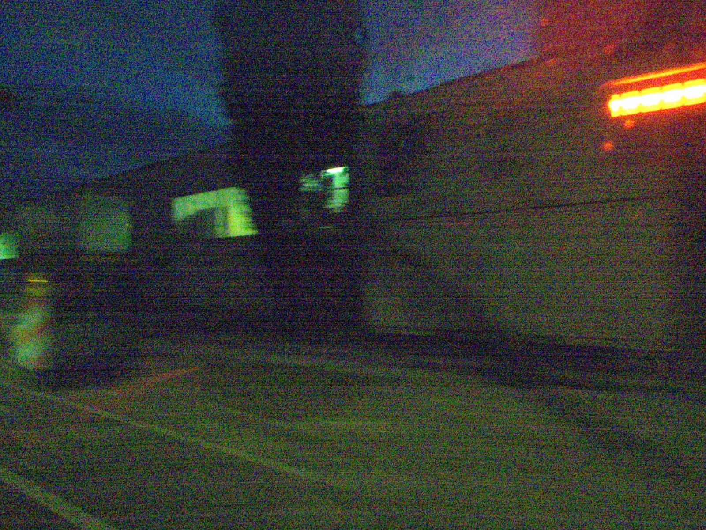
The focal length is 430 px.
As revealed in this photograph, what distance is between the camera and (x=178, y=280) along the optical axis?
73.7 feet

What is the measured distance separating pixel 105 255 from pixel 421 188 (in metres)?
17.0

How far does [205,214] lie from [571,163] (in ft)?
59.0

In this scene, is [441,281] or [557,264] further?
[441,281]

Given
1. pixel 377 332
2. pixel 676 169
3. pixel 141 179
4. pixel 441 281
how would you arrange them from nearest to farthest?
pixel 676 169, pixel 441 281, pixel 377 332, pixel 141 179

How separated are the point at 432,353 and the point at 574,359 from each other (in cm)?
259

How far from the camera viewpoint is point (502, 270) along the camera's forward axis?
9061 millimetres

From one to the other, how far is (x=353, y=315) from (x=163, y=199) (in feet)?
49.9

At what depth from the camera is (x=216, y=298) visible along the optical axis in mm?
20804

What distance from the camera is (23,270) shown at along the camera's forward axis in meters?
21.9

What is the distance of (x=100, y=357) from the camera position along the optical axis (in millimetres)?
8378

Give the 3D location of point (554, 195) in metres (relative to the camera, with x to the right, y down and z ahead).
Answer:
(3.90, -1.30, 8.64)

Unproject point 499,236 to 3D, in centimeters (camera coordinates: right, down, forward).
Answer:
(301, -56, 912)

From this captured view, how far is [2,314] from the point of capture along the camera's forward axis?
12.0 m

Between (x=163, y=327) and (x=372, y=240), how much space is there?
24.5 feet

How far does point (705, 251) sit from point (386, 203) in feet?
23.6

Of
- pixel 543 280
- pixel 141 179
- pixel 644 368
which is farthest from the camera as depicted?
pixel 141 179

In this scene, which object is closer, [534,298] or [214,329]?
[534,298]

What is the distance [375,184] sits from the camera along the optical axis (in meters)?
10.6

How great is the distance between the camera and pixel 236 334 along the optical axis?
11.4m

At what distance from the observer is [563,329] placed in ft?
27.9

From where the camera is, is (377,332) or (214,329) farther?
(214,329)

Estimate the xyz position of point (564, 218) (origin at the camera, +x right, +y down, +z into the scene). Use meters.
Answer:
(4.04, -0.85, 8.53)
